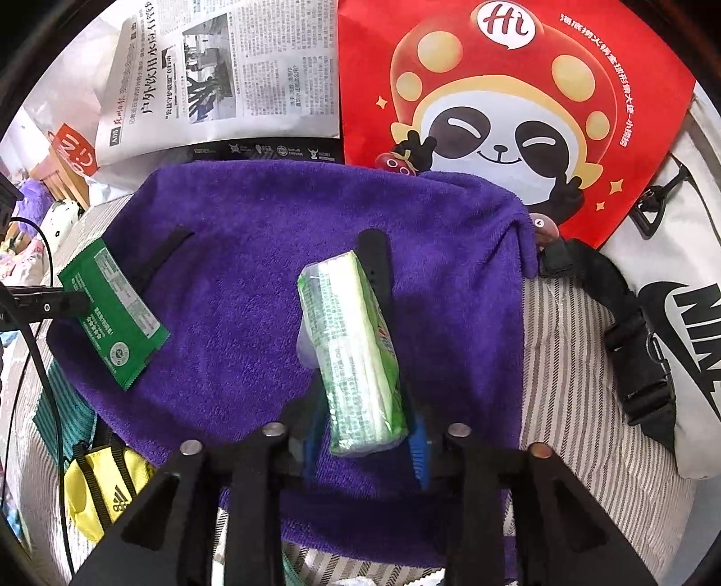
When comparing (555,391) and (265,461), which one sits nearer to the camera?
(265,461)

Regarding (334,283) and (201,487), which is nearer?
(201,487)

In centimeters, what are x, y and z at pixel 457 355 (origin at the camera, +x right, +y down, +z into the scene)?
(5.0, 2.7, 14.5)

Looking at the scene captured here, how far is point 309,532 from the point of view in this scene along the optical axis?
3.93 inches

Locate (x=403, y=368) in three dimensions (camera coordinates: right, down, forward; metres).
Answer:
(0.020, 0.033, 0.143)

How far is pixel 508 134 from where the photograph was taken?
130mm

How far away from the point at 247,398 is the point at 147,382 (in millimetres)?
79

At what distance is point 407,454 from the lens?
12.1 centimetres

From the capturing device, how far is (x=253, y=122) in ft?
0.599

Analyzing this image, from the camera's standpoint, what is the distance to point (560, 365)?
14.7cm

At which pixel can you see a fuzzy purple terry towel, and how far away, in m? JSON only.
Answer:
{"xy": [280, 271], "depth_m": 0.174}

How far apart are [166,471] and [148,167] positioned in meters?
0.356

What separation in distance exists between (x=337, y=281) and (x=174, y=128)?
0.829 ft

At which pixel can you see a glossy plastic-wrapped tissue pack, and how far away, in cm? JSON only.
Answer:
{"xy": [356, 352], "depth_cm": 9.6}

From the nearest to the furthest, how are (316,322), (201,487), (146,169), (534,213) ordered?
(201,487), (316,322), (534,213), (146,169)

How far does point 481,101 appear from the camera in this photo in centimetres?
12.1

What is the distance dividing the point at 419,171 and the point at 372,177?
3.6 centimetres

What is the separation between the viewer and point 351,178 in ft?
0.581

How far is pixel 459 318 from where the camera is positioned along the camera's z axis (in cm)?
15.4
